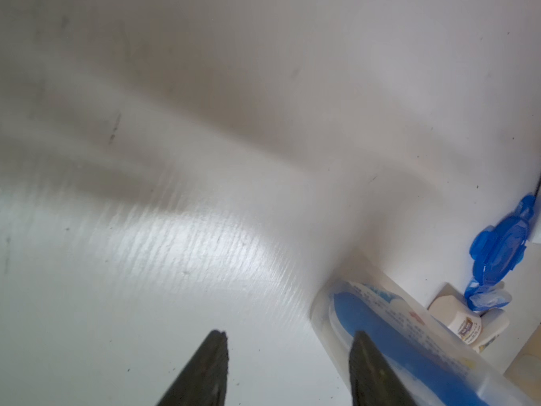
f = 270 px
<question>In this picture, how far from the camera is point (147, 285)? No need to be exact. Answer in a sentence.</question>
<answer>The scene depth at point (147, 285) is 13 centimeters.</answer>
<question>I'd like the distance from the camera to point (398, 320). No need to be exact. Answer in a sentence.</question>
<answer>In camera coordinates, point (398, 320) has a depth of 15 centimeters.</answer>
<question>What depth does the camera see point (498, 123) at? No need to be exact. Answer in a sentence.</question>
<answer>The estimated depth of point (498, 123) from the camera is 19 centimeters.</answer>
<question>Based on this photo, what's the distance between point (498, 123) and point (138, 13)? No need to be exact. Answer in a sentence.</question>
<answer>The distance of point (498, 123) from point (138, 13) is about 25 centimeters.</answer>
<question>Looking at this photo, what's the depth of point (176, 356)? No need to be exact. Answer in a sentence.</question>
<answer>Measured from the camera, point (176, 356) is 16 centimeters away.</answer>
